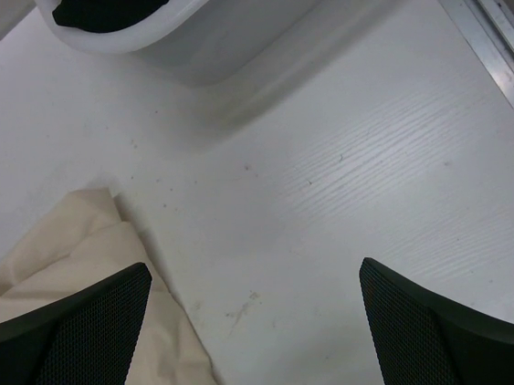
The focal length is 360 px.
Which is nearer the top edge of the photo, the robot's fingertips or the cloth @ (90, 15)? the cloth @ (90, 15)
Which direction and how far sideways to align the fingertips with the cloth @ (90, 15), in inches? left by 4.6
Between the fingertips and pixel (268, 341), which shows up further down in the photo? pixel (268, 341)
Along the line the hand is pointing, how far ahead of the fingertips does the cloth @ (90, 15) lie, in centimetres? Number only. 19.3
